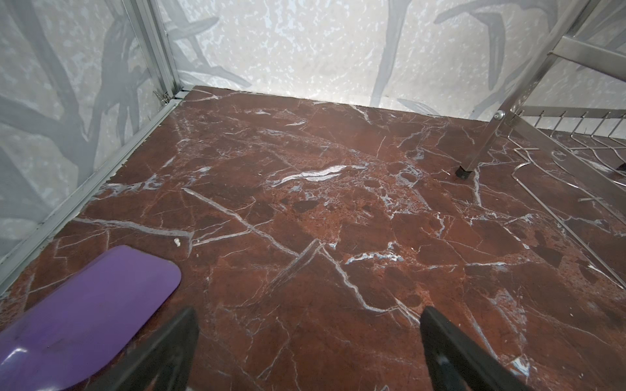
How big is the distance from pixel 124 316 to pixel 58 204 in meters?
0.220

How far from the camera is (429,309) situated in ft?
0.292

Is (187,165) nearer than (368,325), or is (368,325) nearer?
(368,325)

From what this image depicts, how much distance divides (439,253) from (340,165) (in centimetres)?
14.3

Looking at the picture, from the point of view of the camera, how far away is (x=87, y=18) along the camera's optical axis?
272mm

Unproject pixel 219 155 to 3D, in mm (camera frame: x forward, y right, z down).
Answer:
(274, -115, -46)

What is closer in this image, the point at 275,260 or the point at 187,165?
the point at 275,260

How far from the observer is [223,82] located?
0.419 m

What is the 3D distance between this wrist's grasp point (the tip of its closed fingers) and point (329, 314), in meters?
0.082

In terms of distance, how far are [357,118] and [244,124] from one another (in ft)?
0.605

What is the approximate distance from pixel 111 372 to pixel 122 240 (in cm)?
16.5

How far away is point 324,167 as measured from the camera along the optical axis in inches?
10.98

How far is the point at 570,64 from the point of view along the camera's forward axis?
1.255 ft

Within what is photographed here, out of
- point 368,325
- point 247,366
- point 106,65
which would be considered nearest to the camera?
point 247,366

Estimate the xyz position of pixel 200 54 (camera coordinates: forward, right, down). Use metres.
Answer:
(0.389, -0.198, -0.232)

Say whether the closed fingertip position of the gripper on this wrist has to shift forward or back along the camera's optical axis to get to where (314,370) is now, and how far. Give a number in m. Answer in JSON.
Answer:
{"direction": "forward", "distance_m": 0.050}

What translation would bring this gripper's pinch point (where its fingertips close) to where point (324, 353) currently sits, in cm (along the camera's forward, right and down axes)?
(5.6, 1.0, 5.1)

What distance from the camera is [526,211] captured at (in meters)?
0.264

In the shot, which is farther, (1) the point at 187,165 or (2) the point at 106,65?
(2) the point at 106,65

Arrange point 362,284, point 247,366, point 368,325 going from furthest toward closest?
1. point 362,284
2. point 368,325
3. point 247,366

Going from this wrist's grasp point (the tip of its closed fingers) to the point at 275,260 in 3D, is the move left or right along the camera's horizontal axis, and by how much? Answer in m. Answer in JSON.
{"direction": "left", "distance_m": 0.031}

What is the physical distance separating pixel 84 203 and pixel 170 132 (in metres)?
0.123

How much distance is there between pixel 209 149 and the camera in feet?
0.915

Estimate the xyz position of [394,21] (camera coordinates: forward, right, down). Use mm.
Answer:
(350, 132, -259)

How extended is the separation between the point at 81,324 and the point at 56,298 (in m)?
0.027

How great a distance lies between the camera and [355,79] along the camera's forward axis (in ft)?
1.342

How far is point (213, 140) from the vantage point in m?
0.292
